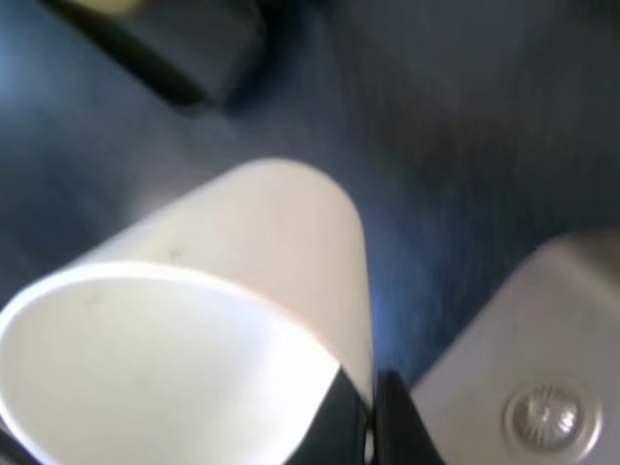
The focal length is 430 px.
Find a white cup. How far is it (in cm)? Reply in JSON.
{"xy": [167, 352], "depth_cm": 12.0}
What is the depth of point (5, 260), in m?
0.331
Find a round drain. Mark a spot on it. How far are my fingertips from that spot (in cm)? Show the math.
Where the fingertips would meet: at (368, 391), depth ≈ 9.7 cm
Round drain: at (554, 410), depth ≈ 32.4 cm
Ahead = object depth - fingertip depth = 32.4 - 9.7 = 22.7 cm
Right of the fingertips ≈ 14.2 cm
Down from the fingertips ≈ 9.6 cm
Distance = sqrt(ahead^2 + right^2 + down^2) = sqrt(22.7^2 + 14.2^2 + 9.6^2) = 28.4 cm
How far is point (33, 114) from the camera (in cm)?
31.5
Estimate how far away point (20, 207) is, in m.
0.325
